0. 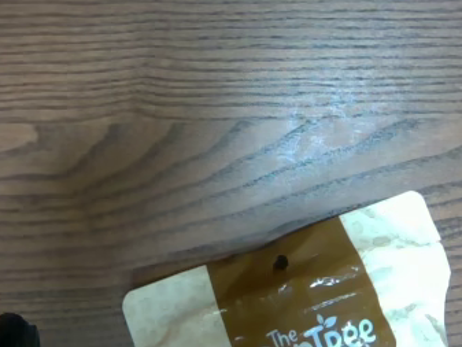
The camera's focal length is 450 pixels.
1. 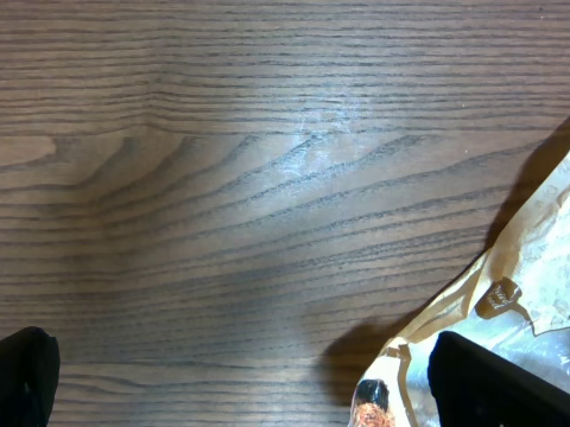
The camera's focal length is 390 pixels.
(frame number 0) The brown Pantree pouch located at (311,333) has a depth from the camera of 7.8 inches.
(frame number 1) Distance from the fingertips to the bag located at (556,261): 7.7 inches.
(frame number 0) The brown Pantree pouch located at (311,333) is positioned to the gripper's right.
